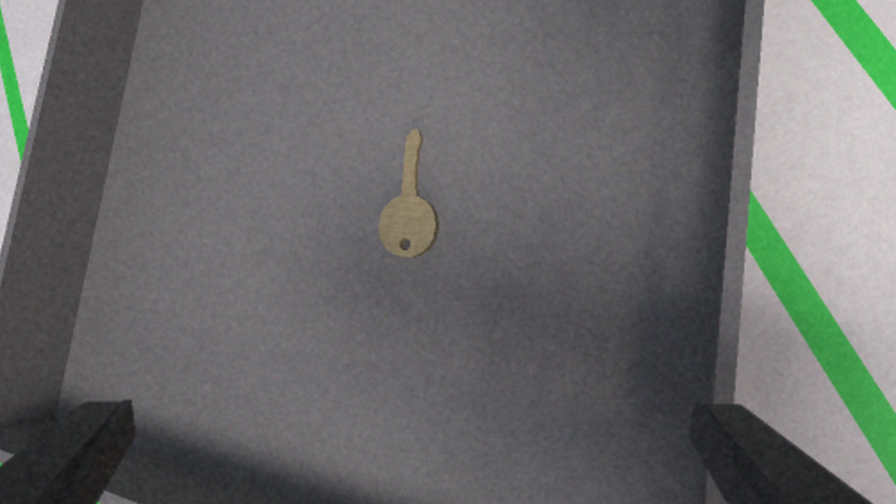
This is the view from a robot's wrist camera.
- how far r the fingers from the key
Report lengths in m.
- 0.105 m.
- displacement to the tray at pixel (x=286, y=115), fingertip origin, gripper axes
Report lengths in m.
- Left: 0.047 m, up: 0.022 m, forward: 0.144 m.
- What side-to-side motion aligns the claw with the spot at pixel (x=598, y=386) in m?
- Right: 0.053 m.
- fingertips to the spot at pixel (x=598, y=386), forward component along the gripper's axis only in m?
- 0.063 m.
